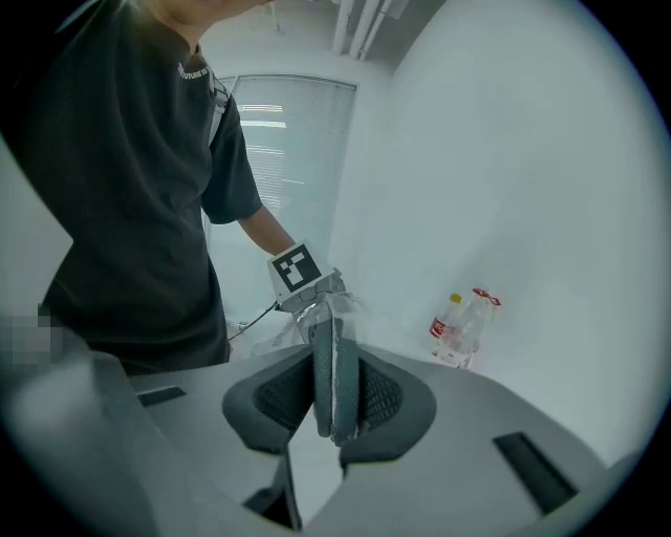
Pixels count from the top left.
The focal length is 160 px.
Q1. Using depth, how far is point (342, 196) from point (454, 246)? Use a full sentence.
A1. The estimated distance from point (454, 246) to point (342, 196) is 39.8 in.

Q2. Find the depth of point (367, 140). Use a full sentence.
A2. From the lens, point (367, 140) is about 40.9 in away.

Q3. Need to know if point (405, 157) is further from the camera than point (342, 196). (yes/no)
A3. No

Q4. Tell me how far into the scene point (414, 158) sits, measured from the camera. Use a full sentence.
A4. The camera sees point (414, 158) at a depth of 23.5 in.

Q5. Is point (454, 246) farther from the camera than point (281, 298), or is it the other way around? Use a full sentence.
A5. Ranking point (454, 246) and point (281, 298) by depth, the farther comes out as point (454, 246).

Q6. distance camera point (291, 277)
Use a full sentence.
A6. In this image, the depth of point (291, 277) is roughly 8.2 in.

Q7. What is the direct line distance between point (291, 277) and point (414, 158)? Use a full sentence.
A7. The distance from point (291, 277) to point (414, 158) is 30.2 in.

